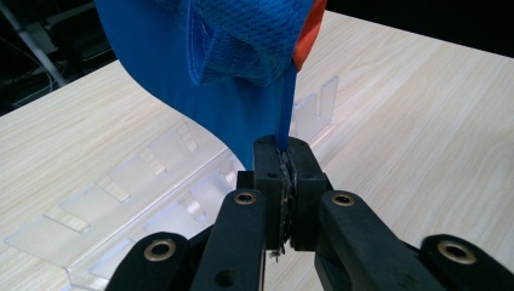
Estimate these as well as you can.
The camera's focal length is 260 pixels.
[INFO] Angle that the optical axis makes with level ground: 49°
